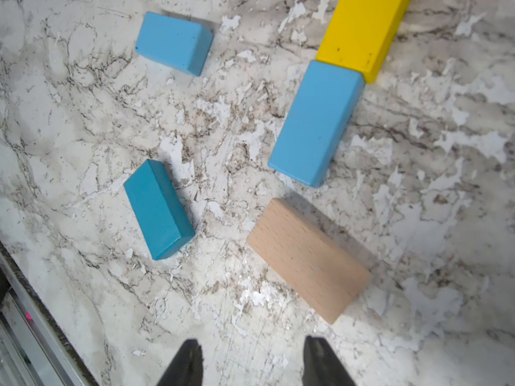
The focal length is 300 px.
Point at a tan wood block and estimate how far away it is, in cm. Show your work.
Location: (304, 255)
Edges: (285, 281), (325, 234)
Span in pixels = sqrt((325 - 285)^2 + (281 - 234)^2) = 62 px
True span ≈ 3.1 cm
Depth = focal length * true span / span in pixels = 300 * 3.1 / 62 = 15.0 cm
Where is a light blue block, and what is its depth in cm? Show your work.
Location: (330, 86)
Edges: (289, 110), (343, 133)
Span in pixels = sqrt((343 - 289)^2 + (133 - 110)^2) = 59 px
True span ≈ 3.0 cm
Depth = focal length * true span / span in pixels = 300 * 3.0 / 59 = 15.3 cm
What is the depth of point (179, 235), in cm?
19.1
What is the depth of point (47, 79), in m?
0.303
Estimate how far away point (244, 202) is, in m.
0.187
